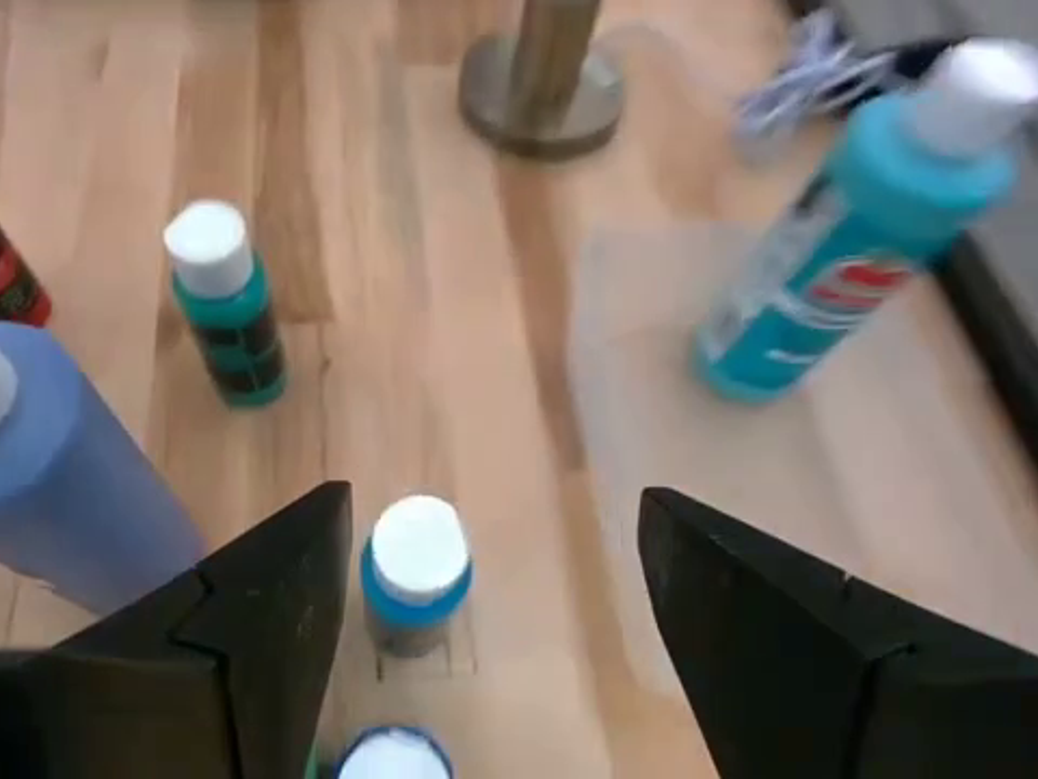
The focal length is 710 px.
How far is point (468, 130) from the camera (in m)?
0.404
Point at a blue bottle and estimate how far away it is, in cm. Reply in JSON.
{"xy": [915, 174], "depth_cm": 21.2}
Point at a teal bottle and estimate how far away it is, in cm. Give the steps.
Location: (219, 269)
Endpoints: (189, 319), (267, 288)
Apparent size = √((267 - 189)² + (319 - 288)²) = 84 px
Real size ≈ 3.0 cm
Distance = focal length × real size / apparent size = 710 × 3.0 / 84 = 25.4 cm
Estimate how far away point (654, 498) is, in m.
0.100
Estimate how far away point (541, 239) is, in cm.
37.1
